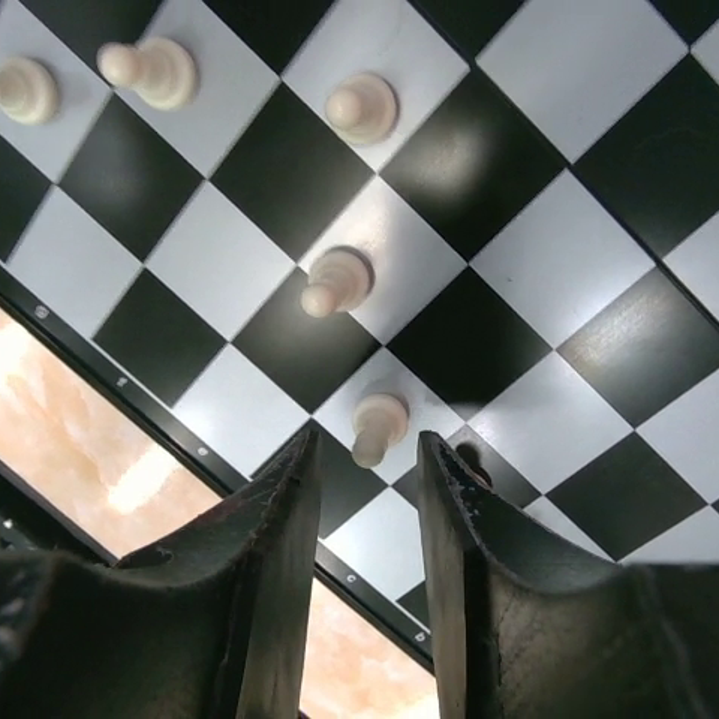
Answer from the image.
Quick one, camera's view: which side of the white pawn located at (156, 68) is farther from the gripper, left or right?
left
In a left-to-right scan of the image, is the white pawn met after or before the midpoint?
before
